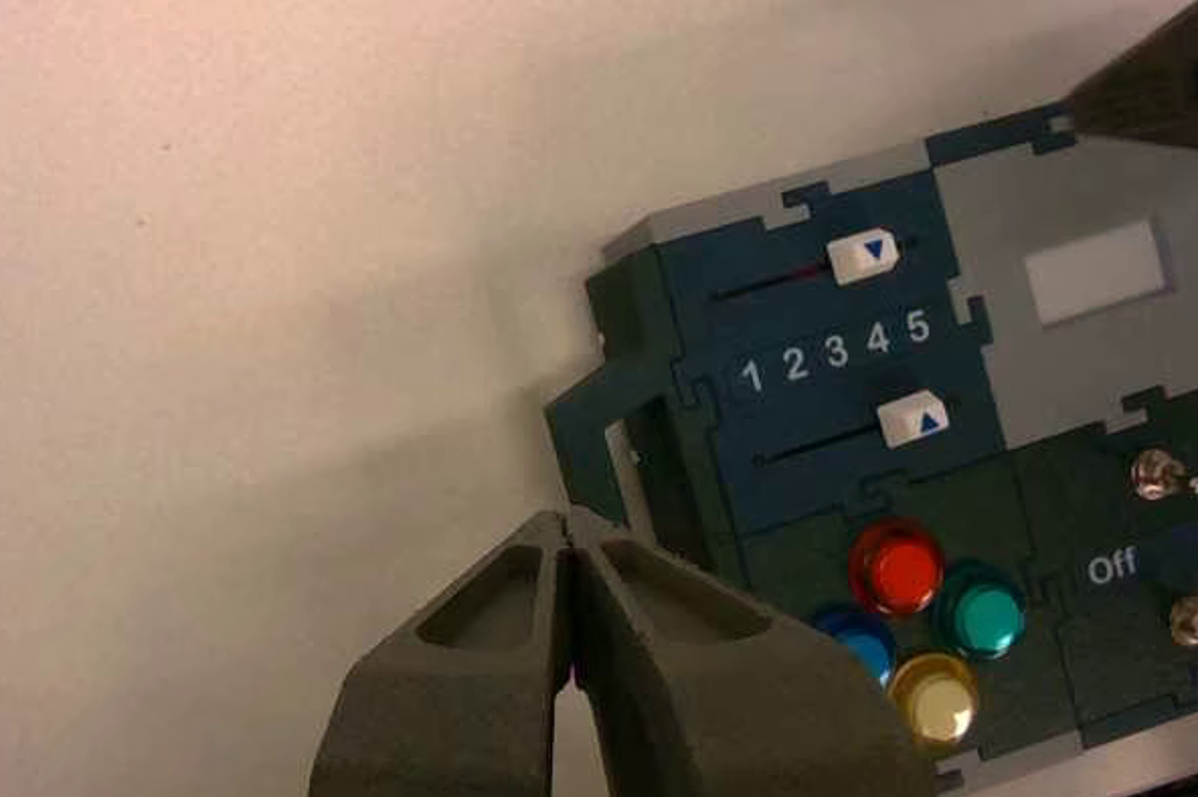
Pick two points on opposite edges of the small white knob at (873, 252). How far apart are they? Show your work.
True size ≈ 2.1 cm
Edges: (830, 265), (898, 245)
Apparent size = √((898 − 830)² + (265 − 245)²) = 71 px
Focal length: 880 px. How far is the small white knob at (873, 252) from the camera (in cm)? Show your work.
Depth = focal length × true size ÷ apparent size = 880 × 2.1 ÷ 71 = 26.0 cm
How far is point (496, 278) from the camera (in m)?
0.367
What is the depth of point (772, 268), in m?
0.288
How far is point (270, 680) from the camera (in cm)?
36.0
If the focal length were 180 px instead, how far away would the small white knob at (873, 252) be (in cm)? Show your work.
Depth = focal length × true size ÷ apparent size = 180 × 2.1 ÷ 71 = 5.3 cm
